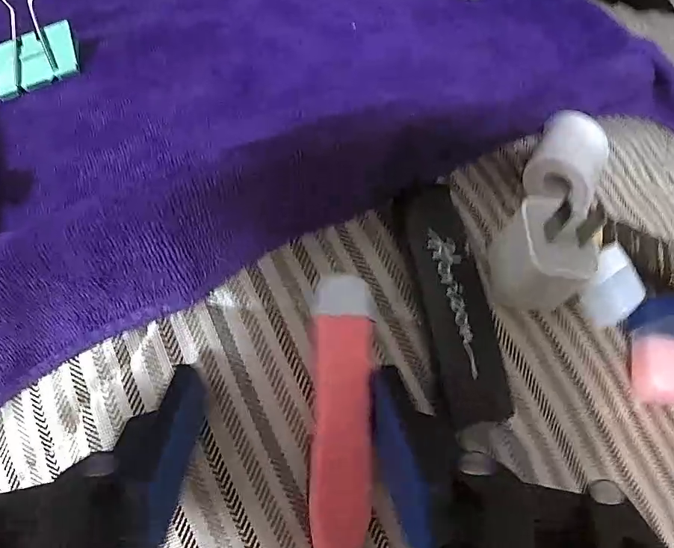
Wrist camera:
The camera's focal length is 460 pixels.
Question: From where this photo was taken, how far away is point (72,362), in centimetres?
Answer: 11.9 centimetres

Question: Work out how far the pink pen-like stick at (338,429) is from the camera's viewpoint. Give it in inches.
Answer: 4.3 inches

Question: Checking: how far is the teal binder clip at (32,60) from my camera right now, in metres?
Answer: 0.155 metres

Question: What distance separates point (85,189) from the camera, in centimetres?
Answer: 14.1 centimetres

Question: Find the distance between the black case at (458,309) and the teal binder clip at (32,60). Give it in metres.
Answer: 0.202 metres

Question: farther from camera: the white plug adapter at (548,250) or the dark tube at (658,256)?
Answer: The dark tube

